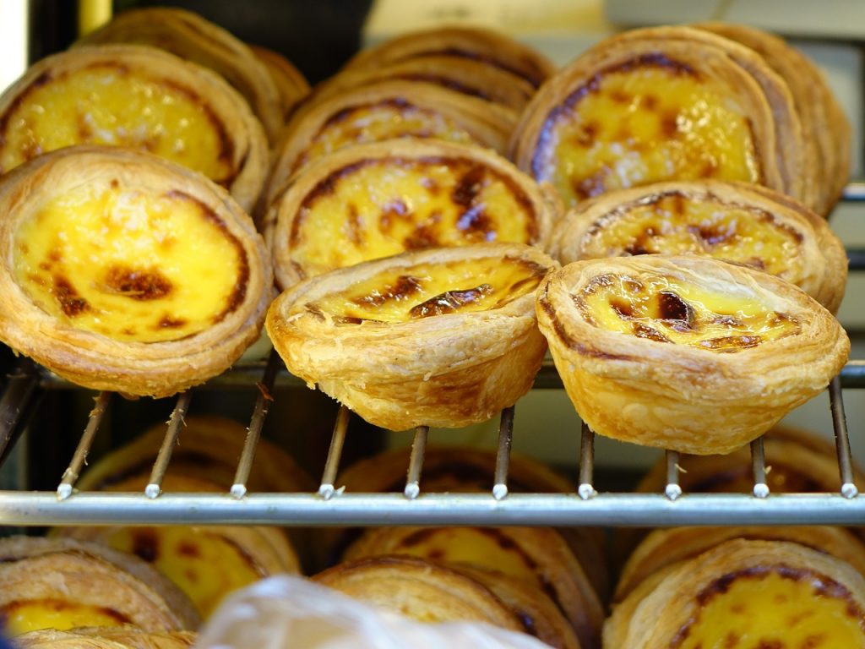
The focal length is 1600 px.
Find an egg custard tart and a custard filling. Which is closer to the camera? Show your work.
Egg custard tart: at (685, 349), depth ≈ 36.8 cm
Custard filling: at (406, 211), depth ≈ 47.4 cm
Compare the depths: 36.8 < 47.4
Closer to the camera: egg custard tart
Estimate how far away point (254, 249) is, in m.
0.444
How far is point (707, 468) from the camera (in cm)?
50.6
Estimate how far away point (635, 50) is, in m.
0.501
